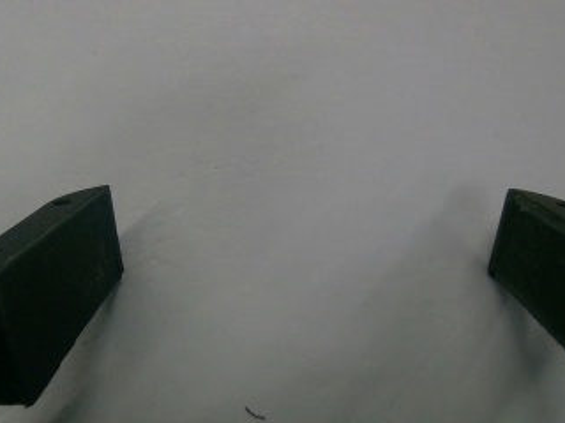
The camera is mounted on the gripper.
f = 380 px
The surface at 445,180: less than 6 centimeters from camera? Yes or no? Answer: no
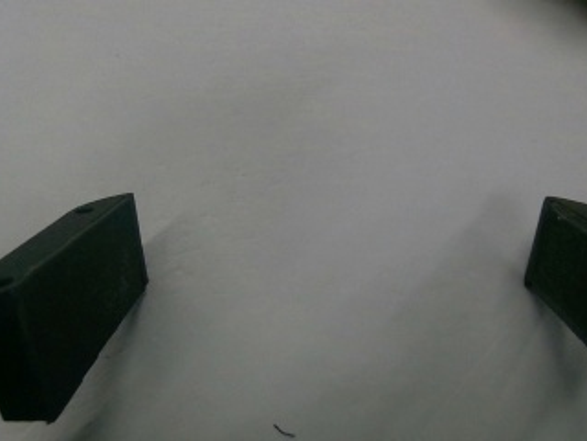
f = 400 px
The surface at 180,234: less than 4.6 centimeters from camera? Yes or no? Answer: no
